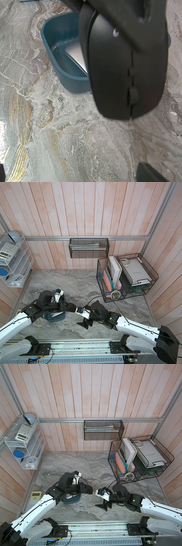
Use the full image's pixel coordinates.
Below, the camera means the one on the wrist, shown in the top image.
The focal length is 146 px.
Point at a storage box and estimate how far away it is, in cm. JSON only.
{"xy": [59, 34], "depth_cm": 33.4}
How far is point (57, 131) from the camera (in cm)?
25.4
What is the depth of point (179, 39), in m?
0.387
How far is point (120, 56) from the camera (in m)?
0.099
